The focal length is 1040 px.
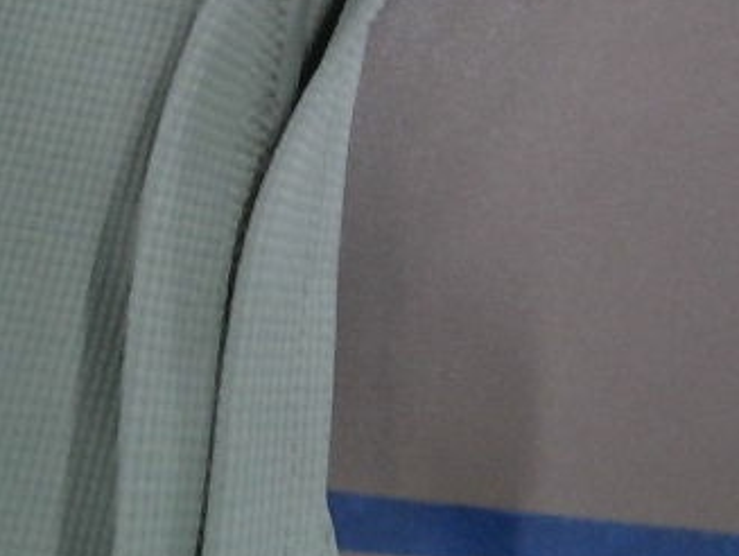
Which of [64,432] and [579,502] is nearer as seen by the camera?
[64,432]

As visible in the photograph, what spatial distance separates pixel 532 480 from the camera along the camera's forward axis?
0.635ft

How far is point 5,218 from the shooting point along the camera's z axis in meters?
0.167

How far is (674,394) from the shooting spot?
0.202m

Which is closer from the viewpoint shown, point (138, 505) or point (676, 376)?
point (138, 505)

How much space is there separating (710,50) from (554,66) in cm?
3.4

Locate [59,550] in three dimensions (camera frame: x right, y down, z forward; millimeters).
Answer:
(-49, 43, 166)

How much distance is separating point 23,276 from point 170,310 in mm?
25

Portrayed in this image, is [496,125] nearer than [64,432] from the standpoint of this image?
No

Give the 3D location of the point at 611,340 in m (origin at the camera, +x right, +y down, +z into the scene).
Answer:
(0.045, 0.011, 0.199)

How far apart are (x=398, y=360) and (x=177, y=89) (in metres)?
0.060

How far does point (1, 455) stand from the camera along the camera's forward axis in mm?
165

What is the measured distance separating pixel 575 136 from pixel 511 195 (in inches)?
0.69

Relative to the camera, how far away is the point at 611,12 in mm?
201

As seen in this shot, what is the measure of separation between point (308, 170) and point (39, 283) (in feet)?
0.158

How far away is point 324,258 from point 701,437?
3.21 inches

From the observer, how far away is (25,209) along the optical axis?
16.7 cm

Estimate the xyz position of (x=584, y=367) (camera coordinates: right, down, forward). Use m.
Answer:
(0.039, 0.016, 0.197)

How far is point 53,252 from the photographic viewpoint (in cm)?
16.8

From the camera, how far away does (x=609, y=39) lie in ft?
0.657

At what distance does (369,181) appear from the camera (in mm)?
184
